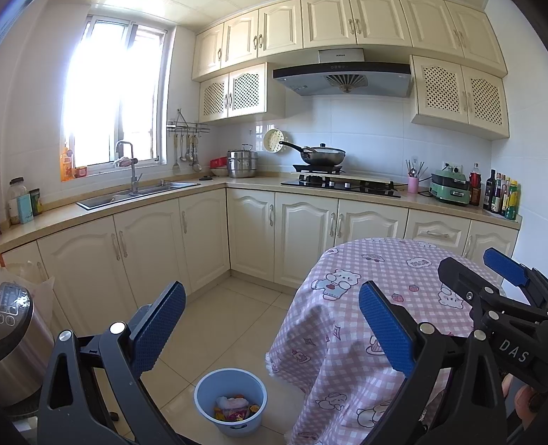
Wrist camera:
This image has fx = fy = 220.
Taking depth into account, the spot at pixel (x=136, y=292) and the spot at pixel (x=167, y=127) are 52.3 in apart.
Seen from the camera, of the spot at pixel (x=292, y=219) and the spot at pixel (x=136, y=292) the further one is the spot at pixel (x=292, y=219).
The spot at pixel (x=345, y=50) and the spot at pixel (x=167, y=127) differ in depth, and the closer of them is the spot at pixel (x=345, y=50).
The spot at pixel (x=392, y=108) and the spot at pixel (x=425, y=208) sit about 34.9 in from each other.
